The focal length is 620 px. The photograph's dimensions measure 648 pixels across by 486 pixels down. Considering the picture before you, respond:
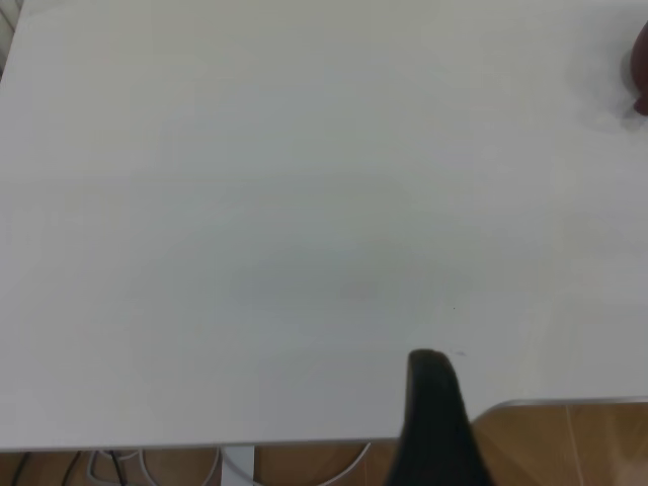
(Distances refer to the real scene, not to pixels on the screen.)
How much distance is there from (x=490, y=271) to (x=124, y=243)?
1.015 ft

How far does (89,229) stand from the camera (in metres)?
0.54

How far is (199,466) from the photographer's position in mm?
1405

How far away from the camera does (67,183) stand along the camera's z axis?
56.1 centimetres

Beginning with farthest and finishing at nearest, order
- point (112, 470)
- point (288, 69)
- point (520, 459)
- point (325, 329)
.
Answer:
point (112, 470)
point (520, 459)
point (288, 69)
point (325, 329)

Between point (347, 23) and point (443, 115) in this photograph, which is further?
point (347, 23)

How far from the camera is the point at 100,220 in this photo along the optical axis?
0.54m

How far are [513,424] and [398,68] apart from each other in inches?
38.46

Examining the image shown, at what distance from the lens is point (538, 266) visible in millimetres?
510

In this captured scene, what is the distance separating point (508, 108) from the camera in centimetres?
57.8

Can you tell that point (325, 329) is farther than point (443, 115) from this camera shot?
No

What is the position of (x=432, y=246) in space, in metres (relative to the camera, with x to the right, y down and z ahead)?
(0.086, -0.003, 0.521)

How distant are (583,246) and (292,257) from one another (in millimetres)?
242

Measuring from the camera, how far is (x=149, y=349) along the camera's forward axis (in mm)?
492

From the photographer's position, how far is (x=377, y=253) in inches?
20.49

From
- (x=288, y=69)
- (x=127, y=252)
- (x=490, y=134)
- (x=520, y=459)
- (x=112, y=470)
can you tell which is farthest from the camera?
(x=112, y=470)

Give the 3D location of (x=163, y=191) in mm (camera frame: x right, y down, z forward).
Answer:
(-149, -52, 554)

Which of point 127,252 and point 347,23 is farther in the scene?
point 347,23

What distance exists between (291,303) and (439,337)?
0.12m

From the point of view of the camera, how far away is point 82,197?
0.55 meters

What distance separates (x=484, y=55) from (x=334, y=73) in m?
0.15

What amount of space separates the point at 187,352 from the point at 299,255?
0.12 meters

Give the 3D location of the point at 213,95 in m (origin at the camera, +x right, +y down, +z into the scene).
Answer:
(-0.113, -0.149, 0.598)
